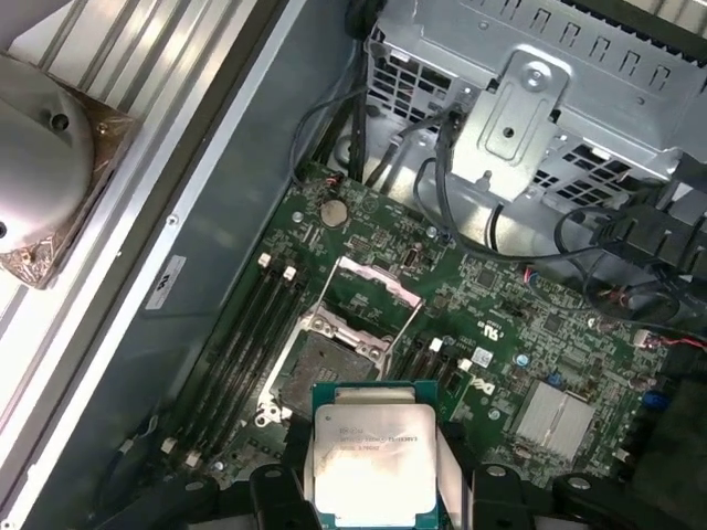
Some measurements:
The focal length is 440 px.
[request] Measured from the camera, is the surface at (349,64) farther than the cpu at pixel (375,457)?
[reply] yes
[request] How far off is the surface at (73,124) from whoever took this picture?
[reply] Seen from the camera, the surface at (73,124) lies at a depth of 333 mm.
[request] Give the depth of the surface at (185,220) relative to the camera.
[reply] Relative to the camera, the surface at (185,220) sits at a depth of 181 mm.
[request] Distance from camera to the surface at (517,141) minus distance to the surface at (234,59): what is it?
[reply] The depth of the surface at (517,141) exceeds that of the surface at (234,59) by 64 mm.
